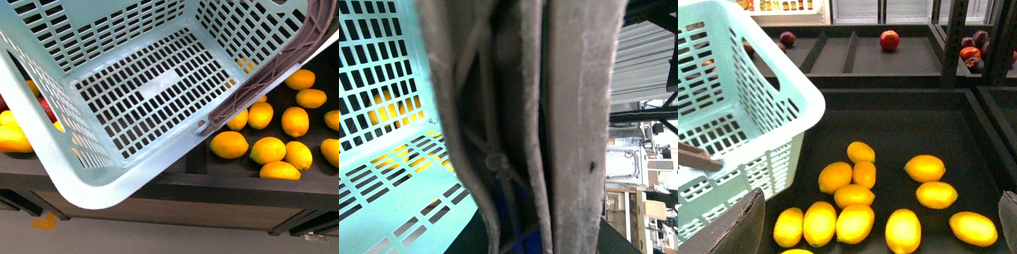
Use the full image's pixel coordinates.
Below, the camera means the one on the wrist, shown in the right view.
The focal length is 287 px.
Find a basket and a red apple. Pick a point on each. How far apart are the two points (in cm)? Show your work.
Basket: pixel (715, 126), depth ≈ 49.0 cm
Red apple: pixel (888, 40), depth ≈ 134.3 cm
Difference in the image plane ≈ 58.3 cm
Depth difference = 134.3 - 49.0 = 85.3 cm
Distance = sqrt(difference in the image plane^2 + depth difference^2) = sqrt(58.3^2 + 85.3^2) = 103.3 cm
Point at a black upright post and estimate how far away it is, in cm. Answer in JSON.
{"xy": [956, 18], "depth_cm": 82.2}
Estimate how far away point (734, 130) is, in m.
0.489
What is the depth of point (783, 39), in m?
1.457
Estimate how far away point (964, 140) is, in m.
0.809
